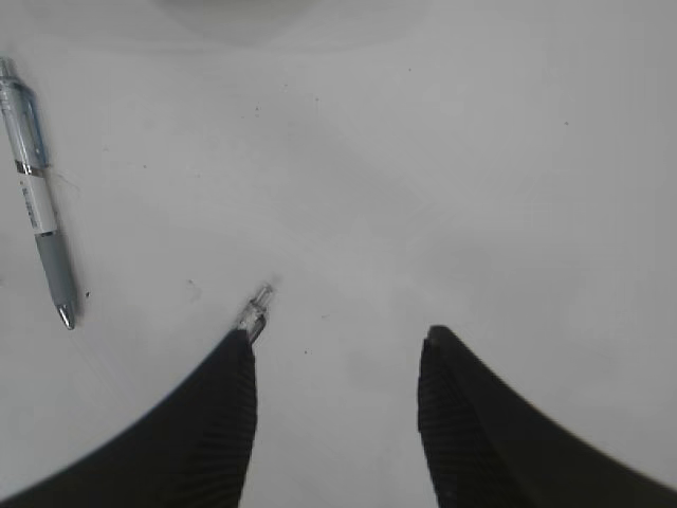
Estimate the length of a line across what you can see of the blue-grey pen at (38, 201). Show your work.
Physical span ≈ 14.6 cm
Edges: (8, 58), (65, 324)
Apparent span = √((65 − 8)² + (324 − 58)²) = 272 px
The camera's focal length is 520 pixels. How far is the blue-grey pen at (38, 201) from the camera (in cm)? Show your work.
Distance = focal length × physical span / apparent span = 520 × 14.6 / 272 = 27.9 cm
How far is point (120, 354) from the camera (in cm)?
30.5
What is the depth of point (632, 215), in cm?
32.4
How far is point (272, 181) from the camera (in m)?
0.300
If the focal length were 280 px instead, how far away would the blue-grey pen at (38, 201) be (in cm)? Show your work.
Distance = focal length × physical span / apparent span = 280 × 14.6 / 272 = 15.0 cm
